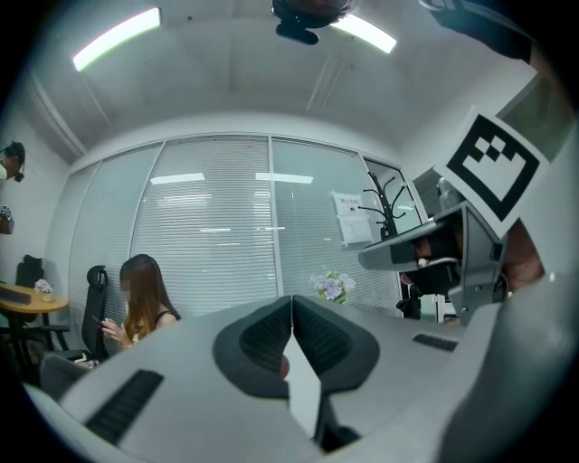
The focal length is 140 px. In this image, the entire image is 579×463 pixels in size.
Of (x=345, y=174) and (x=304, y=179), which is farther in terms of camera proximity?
(x=345, y=174)

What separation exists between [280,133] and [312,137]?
346 millimetres

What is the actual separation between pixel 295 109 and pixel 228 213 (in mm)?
1590

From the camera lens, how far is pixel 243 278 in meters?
0.77

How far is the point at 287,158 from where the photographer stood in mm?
1121

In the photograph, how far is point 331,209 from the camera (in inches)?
42.08

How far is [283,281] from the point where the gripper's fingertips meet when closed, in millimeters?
770

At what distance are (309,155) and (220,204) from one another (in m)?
0.92

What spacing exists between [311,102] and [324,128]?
15.29 inches

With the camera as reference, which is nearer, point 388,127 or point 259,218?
point 259,218

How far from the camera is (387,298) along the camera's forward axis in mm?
962

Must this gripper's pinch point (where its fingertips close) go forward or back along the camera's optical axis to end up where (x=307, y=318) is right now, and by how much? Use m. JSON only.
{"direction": "back", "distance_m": 0.022}

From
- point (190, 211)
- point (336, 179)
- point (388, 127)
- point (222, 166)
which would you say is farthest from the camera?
point (388, 127)

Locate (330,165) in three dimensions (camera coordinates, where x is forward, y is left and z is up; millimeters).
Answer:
(1225, -385, 622)

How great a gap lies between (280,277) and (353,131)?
202.1cm

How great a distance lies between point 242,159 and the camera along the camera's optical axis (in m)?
1.01

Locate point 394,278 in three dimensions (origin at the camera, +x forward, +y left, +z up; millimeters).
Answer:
(1039, -957, -453)

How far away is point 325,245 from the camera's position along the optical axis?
96.3 centimetres

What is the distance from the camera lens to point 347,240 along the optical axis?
1.01 m

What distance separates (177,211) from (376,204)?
1.69 metres

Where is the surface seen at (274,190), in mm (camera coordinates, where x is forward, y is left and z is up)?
(994, 122, 290)

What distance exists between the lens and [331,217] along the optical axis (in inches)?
41.12

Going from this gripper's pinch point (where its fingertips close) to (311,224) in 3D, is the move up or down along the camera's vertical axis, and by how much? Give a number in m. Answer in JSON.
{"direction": "up", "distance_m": 0.085}

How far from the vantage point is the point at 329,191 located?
1.12 m

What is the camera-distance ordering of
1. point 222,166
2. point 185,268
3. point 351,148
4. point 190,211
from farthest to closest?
point 351,148 > point 222,166 > point 190,211 > point 185,268

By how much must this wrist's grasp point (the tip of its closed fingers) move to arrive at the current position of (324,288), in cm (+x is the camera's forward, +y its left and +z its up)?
(45.9, -14.0, -20.9)

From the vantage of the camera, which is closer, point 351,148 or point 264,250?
point 264,250
